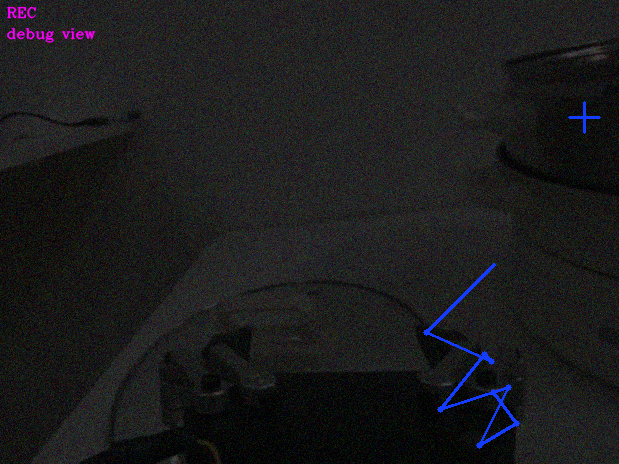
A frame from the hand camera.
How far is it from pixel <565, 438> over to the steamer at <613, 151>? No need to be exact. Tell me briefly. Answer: Roughly 7 in.
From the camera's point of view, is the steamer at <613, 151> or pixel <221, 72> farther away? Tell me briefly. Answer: Pixel <221, 72> lies farther out.
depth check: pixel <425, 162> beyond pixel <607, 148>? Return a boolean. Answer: True
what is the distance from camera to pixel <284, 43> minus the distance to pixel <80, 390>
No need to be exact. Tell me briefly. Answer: About -11 in.
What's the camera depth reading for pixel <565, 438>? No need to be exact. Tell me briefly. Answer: Around 10 in.
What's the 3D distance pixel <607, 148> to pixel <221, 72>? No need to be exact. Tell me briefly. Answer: Roughly 21 in in a straight line.
